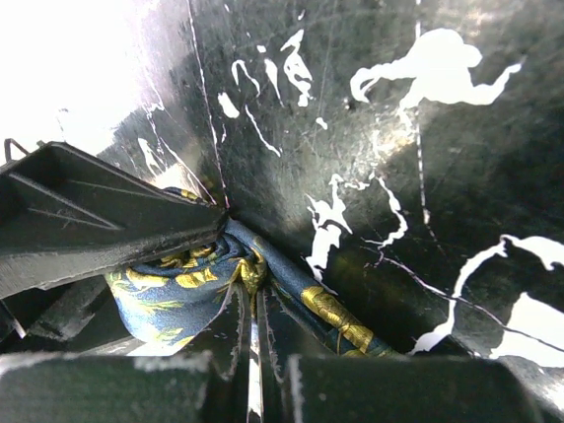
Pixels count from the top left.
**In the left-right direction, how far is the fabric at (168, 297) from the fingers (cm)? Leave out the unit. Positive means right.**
-3.0

